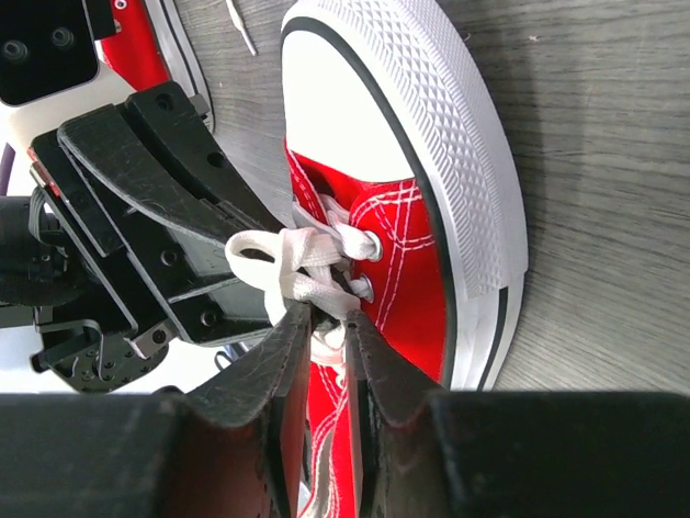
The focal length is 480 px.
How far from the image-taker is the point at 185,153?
7.25 inches

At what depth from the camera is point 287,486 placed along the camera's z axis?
0.084 m

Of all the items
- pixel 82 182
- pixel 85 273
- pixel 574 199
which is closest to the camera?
pixel 574 199

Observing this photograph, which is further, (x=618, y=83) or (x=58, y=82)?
(x=58, y=82)

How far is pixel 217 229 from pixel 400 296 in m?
0.069

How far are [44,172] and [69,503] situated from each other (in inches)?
7.23

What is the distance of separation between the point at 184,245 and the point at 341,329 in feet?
0.256

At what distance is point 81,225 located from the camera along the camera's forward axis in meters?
0.185

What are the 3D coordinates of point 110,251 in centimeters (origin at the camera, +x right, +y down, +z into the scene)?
(-9.2, -0.3, 18.4)

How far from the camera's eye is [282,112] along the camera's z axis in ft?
0.876

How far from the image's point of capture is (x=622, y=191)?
0.374ft

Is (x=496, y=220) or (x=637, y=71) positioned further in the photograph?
(x=496, y=220)

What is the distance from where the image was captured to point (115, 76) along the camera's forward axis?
0.205 metres

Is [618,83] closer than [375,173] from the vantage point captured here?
Yes

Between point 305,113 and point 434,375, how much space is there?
93mm

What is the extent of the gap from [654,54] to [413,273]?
0.245ft

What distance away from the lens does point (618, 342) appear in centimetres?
12.8

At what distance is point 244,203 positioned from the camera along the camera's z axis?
0.177 meters

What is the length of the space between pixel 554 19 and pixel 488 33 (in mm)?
21

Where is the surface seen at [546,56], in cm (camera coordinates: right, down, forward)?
(5.1, -5.1, 12.0)

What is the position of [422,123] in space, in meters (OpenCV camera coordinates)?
(0.019, -0.033, 0.116)

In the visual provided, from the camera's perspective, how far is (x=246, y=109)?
0.313 m

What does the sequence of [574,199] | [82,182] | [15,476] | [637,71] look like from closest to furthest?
[15,476], [637,71], [574,199], [82,182]
